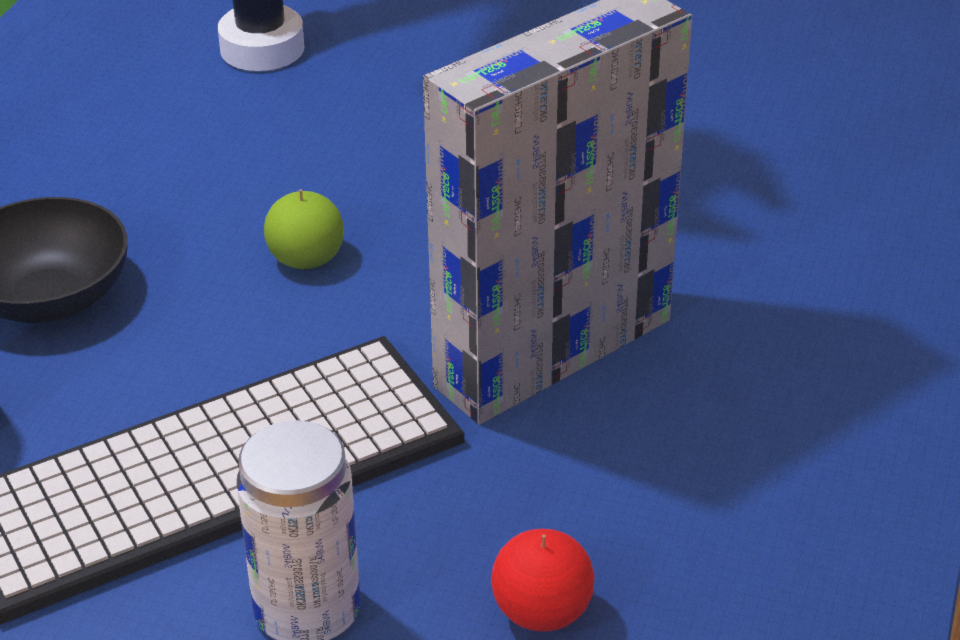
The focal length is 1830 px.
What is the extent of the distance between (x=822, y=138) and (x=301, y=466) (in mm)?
731

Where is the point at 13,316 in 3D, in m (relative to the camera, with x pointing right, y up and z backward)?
(-0.367, 0.003, -1.445)

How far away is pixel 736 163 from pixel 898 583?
0.511 meters

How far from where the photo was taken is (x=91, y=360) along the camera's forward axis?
1448mm

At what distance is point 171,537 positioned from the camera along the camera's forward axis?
1.279 m

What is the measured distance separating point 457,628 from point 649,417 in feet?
0.830

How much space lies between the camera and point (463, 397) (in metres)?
1.387

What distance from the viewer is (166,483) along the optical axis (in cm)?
131.6

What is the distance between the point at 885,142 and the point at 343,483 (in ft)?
2.426

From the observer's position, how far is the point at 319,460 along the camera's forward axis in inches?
45.25

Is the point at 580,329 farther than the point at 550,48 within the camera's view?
Yes

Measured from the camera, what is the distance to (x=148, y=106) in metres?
1.733

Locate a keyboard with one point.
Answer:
(192, 471)

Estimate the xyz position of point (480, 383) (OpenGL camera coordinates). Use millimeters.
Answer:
(0, -47, -1360)

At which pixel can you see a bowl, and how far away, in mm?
(57, 257), 1542 mm

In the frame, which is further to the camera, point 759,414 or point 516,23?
point 516,23

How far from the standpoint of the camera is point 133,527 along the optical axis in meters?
1.286

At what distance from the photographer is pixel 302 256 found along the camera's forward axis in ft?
4.934

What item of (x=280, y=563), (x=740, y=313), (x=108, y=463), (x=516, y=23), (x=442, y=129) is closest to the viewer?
(x=280, y=563)
